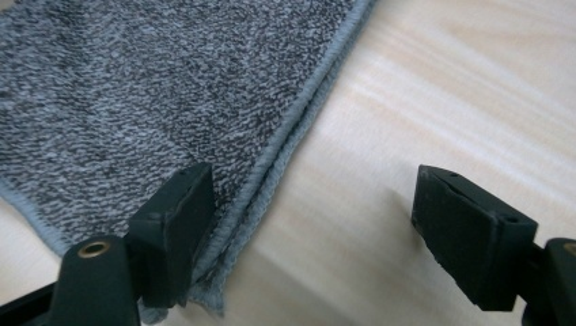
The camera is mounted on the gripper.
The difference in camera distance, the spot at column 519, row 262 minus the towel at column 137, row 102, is -5.1 cm.
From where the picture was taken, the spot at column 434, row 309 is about 9.7 cm away.
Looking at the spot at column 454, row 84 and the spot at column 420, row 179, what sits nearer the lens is the spot at column 420, row 179.
